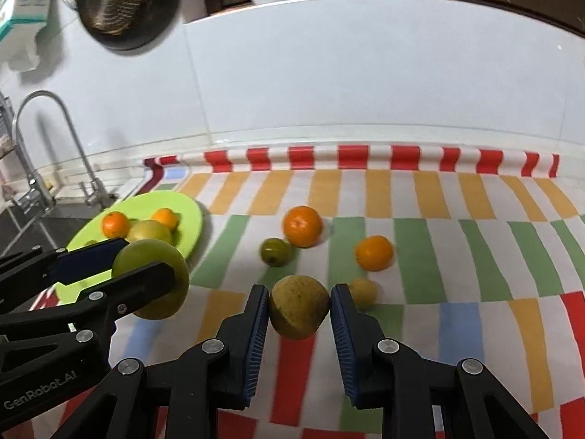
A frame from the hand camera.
| one of the loose oranges physical width | 42 mm |
| sensor-to-brownish-yellow fruit distance | 109 mm |
| the striped cloth distance from lens | 230 mm |
